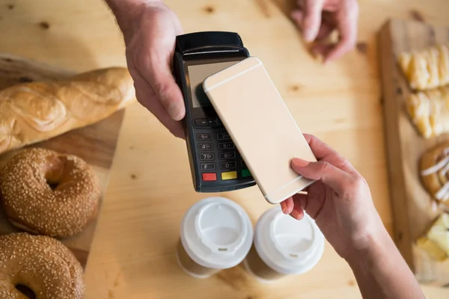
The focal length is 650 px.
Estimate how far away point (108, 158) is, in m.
0.82
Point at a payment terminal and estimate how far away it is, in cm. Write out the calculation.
Location: (202, 113)
Edges: (200, 33), (217, 191)
Size in the image = sqrt((217 - 200)^2 + (191 - 33)^2) = 159 px
True size ≈ 16.6 cm
Distance from the camera = focal length * true size / size in the image = 650 * 16.6 / 159 = 67.9 cm
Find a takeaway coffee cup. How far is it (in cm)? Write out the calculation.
Location: (213, 237)
Edges: (186, 272), (238, 205)
Size in the image = sqrt((238 - 186)^2 + (272 - 205)^2) = 85 px
True size ≈ 9.4 cm
Distance from the camera = focal length * true size / size in the image = 650 * 9.4 / 85 = 71.9 cm
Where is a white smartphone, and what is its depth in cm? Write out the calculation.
Location: (260, 127)
Edges: (230, 67), (292, 194)
Size in the image = sqrt((292 - 230)^2 + (194 - 67)^2) = 141 px
True size ≈ 14.3 cm
Distance from the camera = focal length * true size / size in the image = 650 * 14.3 / 141 = 65.9 cm
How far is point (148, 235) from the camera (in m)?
0.80
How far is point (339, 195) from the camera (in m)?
0.64
